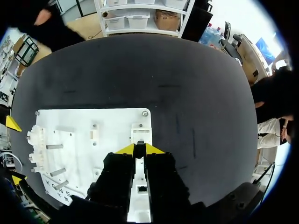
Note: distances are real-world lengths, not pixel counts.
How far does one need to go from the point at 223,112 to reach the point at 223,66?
0.165 meters

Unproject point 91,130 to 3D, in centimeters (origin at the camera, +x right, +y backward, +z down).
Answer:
(-8.2, -13.8, 3.4)

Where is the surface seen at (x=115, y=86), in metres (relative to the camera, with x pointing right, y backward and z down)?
(-0.053, -0.179, -0.044)

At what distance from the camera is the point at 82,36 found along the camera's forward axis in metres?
1.103

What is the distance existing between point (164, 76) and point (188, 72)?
63 mm

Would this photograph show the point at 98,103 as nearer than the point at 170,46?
Yes

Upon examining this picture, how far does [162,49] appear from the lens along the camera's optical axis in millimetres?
212

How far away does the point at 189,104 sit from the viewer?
178 mm

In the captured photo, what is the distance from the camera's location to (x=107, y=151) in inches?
5.66

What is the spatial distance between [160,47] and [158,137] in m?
0.211

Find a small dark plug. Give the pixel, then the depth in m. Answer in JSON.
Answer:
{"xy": [139, 147], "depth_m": 0.103}

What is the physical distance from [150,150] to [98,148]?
101 millimetres

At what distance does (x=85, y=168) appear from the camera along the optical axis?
0.131 m

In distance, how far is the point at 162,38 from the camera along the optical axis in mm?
227

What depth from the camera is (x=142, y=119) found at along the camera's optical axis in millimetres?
159

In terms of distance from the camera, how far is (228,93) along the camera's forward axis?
195 mm
